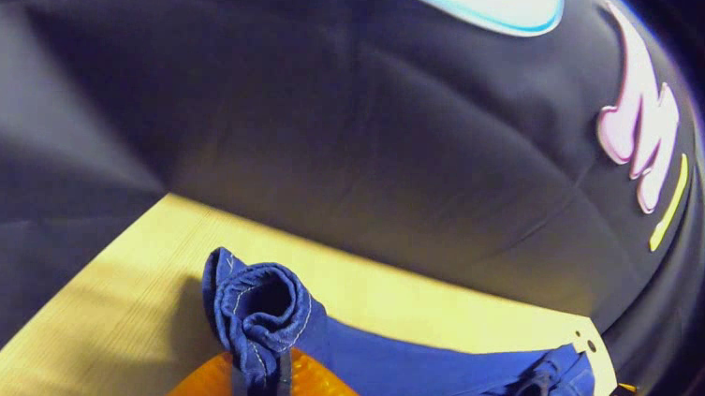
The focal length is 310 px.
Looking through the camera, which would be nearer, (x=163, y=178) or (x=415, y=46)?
(x=415, y=46)

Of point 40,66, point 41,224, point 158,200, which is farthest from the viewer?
point 158,200

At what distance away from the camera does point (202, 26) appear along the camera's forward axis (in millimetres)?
187

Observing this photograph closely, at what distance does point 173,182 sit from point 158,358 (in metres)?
0.237

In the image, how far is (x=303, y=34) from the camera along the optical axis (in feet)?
0.660

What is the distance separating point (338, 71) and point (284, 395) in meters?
0.244

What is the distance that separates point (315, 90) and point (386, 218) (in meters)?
0.189

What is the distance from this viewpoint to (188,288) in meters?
0.256

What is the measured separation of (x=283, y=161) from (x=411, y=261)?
246mm

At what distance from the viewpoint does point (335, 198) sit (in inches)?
13.33

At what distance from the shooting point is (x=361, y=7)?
18.5cm

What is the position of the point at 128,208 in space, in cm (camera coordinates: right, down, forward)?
(-27.1, 1.1, 29.2)

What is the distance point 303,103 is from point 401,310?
31.0 centimetres

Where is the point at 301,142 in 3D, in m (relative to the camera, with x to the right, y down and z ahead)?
(-0.047, -0.061, 0.283)

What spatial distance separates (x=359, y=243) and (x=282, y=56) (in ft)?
0.912

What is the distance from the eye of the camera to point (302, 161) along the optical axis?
0.300 m

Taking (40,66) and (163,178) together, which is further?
(163,178)

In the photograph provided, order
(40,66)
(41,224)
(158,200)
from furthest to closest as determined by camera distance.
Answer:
(158,200) > (41,224) > (40,66)

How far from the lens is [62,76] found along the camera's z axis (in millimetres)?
171

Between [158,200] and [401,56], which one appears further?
[158,200]

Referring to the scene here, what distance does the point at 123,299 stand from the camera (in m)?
0.205

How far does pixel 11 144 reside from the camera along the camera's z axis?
149 millimetres

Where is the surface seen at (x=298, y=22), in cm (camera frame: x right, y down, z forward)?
(-3.0, -15.4, 19.4)
